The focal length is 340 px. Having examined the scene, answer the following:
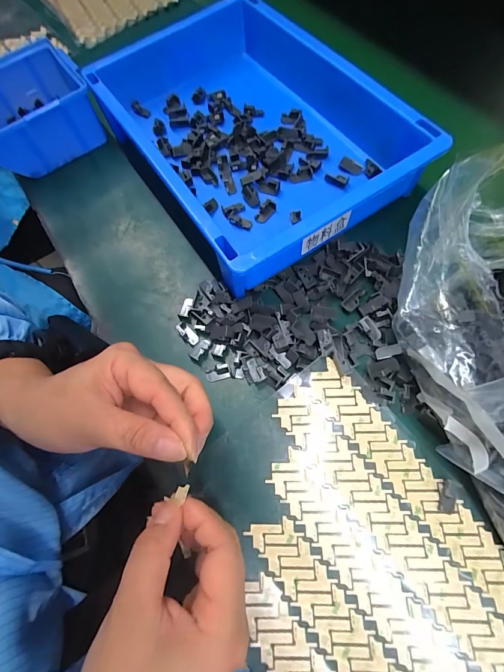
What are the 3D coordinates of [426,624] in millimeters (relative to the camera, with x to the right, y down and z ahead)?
(109, 180, 224)

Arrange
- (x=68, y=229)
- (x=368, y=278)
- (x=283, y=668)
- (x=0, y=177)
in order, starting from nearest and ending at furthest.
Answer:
(x=283, y=668), (x=368, y=278), (x=68, y=229), (x=0, y=177)

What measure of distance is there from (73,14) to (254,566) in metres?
0.733

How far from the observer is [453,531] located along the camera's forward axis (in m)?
0.241

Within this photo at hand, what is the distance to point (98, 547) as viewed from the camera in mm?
298

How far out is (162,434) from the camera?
0.184 metres

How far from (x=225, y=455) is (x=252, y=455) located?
0.068 feet

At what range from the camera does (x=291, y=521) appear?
0.806 ft

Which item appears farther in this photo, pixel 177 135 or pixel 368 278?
pixel 177 135

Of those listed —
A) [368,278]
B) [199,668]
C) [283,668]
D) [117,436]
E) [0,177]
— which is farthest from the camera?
[0,177]

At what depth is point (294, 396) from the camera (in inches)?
10.68

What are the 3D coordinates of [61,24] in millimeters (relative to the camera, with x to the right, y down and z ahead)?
(-276, -452, 477)

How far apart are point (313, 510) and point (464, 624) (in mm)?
108

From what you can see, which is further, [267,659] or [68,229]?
[68,229]

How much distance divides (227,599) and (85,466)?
0.219 m

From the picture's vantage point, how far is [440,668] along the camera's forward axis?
8.50 inches

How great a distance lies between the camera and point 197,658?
0.471 feet

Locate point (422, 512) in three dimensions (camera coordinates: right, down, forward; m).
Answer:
(0.117, 0.122, 0.245)

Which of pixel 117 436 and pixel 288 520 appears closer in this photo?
pixel 117 436

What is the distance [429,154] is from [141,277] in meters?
0.268

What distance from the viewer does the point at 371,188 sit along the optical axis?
0.880 ft

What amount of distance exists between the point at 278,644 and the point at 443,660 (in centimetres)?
9.9

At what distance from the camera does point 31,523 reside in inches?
8.94
